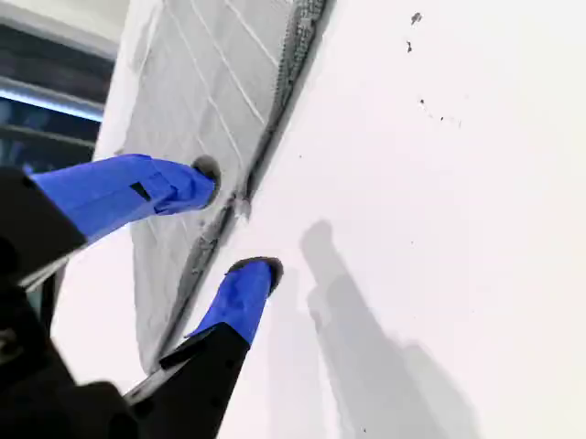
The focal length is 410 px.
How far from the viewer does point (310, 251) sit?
0.15m

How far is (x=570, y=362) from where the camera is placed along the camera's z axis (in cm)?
7.7

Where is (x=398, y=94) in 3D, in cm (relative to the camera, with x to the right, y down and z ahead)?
(3.1, -3.7, 12.4)

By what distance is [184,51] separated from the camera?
311 mm

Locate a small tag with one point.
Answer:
[243,207]

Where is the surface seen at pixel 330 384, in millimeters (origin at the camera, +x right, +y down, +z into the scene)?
(11, 53, 132)

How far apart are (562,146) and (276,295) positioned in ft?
0.37

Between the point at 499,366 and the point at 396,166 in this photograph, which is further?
the point at 396,166

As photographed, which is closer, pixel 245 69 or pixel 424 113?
pixel 424 113

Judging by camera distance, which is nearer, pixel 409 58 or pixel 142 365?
pixel 409 58

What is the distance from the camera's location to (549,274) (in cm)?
8.2

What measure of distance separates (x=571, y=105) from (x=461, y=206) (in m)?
0.03

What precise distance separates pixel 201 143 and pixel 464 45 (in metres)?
0.18

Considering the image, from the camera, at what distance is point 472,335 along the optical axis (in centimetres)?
9.5

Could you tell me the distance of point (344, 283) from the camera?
13.3cm

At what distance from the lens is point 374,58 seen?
0.444 ft

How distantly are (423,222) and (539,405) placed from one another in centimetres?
4.8

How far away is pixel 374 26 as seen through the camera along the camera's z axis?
0.450ft
